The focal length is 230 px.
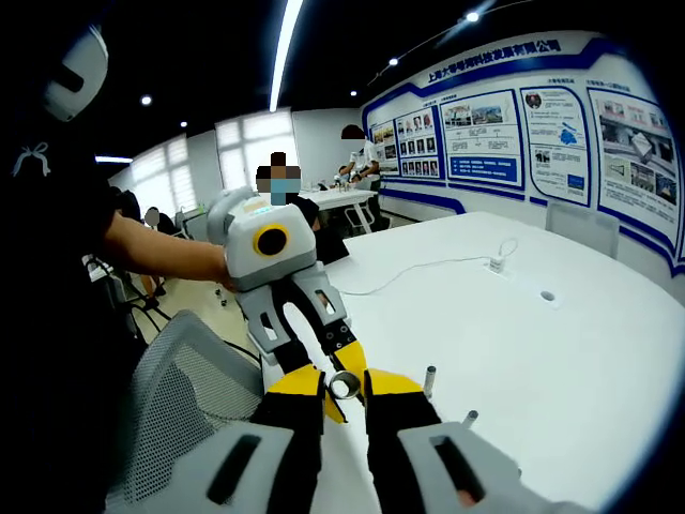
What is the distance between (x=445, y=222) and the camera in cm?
96.8

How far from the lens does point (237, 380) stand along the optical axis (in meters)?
0.281

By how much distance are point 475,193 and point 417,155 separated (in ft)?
3.936

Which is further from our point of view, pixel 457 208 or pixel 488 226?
pixel 457 208

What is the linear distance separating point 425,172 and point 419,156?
0.279 meters

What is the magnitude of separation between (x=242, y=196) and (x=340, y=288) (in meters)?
0.397

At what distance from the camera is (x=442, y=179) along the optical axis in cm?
276.0

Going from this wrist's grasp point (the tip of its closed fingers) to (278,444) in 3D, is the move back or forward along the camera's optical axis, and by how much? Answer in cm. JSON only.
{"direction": "back", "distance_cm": 7.7}

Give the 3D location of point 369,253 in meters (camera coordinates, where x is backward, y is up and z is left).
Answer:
(-0.730, 0.037, -0.075)

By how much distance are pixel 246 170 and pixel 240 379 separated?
448.8cm

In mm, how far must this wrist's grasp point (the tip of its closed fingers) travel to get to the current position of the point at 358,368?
22

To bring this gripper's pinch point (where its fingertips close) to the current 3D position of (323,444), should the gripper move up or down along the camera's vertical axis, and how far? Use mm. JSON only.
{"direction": "down", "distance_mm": 153}

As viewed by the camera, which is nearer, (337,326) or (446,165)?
(337,326)

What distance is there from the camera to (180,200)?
3509 mm

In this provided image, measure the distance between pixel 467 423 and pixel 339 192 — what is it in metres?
2.812

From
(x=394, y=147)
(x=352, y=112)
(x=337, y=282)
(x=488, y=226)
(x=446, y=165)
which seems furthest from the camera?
(x=352, y=112)

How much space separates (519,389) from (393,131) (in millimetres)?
4086

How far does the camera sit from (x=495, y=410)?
195 mm

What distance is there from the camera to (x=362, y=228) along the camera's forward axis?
2622mm

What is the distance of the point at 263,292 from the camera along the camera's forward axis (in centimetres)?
17.9

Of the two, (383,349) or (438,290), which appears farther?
(438,290)

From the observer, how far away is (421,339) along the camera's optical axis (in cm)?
35.0

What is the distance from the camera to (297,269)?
19.1 cm

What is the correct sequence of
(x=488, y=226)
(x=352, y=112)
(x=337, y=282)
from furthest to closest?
(x=352, y=112)
(x=488, y=226)
(x=337, y=282)

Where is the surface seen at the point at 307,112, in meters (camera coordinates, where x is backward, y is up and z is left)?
(-3.832, 3.122, 0.801)

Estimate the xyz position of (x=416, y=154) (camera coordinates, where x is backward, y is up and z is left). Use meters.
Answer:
(-3.060, 1.693, -1.082)

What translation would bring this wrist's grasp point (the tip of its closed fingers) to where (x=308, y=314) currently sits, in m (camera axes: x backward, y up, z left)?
(-0.060, 0.020, 0.036)
